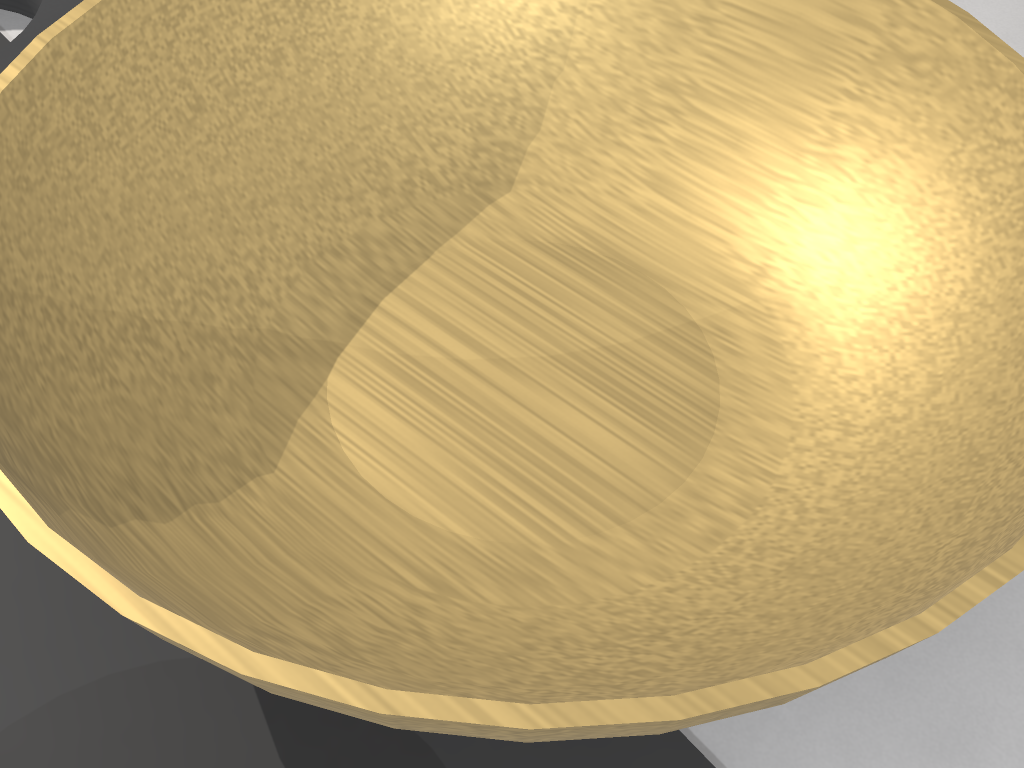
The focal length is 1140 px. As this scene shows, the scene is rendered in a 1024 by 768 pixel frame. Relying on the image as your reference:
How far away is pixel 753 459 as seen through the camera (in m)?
0.22

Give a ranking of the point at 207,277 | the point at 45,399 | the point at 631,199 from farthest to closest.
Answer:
the point at 631,199
the point at 207,277
the point at 45,399

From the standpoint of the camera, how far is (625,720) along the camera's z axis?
131 millimetres

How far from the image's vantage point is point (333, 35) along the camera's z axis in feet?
0.84

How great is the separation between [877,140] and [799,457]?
0.237ft

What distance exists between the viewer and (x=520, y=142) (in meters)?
0.27

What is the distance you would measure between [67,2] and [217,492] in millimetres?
150

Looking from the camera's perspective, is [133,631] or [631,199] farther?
[631,199]

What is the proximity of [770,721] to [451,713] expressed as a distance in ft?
0.28

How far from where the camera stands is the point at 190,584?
17.3 cm

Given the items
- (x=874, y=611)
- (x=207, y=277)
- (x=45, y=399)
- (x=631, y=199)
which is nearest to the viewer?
(x=874, y=611)

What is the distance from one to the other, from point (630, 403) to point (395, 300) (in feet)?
0.18

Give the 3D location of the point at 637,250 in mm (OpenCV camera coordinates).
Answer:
(28, -30, 258)

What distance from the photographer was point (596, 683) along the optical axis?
171 mm

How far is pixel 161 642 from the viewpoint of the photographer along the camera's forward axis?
0.20 metres

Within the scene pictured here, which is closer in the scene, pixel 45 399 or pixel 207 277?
pixel 45 399

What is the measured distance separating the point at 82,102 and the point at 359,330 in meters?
0.07

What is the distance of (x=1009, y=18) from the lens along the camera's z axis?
33.3 centimetres

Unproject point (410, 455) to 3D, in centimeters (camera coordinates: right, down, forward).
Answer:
(-2.0, 1.4, 22.1)

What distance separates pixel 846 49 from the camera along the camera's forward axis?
0.798 feet

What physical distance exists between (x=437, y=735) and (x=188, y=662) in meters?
0.04

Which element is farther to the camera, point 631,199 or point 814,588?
point 631,199

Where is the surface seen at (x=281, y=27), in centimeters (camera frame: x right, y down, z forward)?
(-5.1, -7.8, 25.1)
